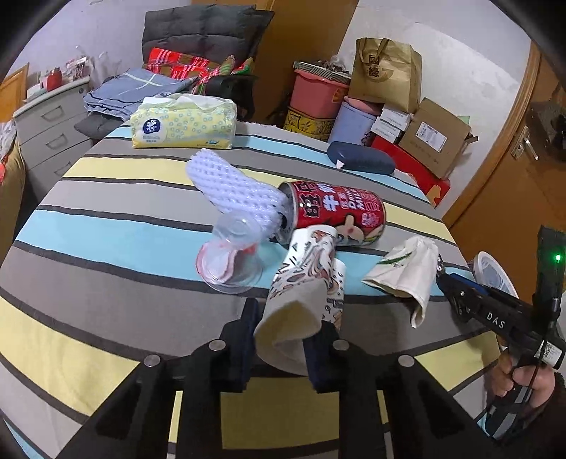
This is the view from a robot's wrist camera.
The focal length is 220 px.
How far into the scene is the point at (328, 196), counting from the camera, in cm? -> 14.7 centimetres
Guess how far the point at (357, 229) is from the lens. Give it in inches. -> 6.2 inches
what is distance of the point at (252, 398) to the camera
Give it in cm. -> 9.4 centimetres
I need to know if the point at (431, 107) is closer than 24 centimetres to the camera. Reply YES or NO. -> NO
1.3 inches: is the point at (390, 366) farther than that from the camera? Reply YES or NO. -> YES
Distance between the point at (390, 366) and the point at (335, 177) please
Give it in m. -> 0.252 metres
